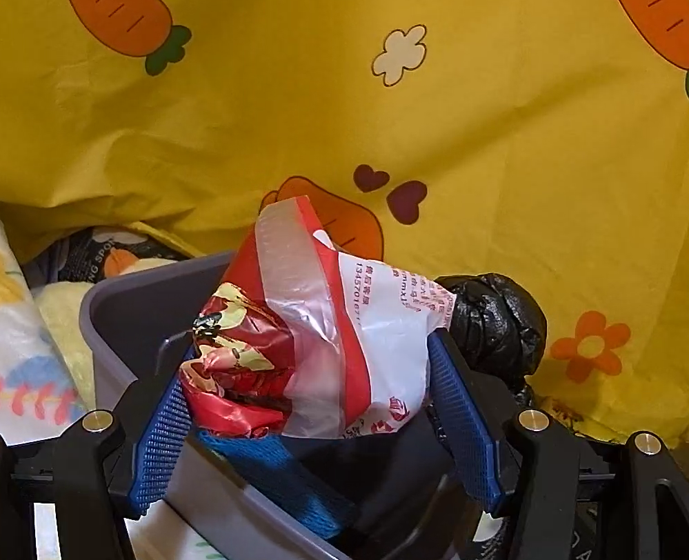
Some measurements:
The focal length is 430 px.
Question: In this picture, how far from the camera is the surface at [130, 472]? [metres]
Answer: 0.064 metres

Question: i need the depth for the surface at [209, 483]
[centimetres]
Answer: 16.2 centimetres

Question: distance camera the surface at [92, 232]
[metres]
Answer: 0.463 metres

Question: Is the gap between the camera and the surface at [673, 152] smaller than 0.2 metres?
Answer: no

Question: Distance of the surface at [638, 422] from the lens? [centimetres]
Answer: 34.1 centimetres

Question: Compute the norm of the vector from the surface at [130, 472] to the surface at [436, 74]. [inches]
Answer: 15.4 inches

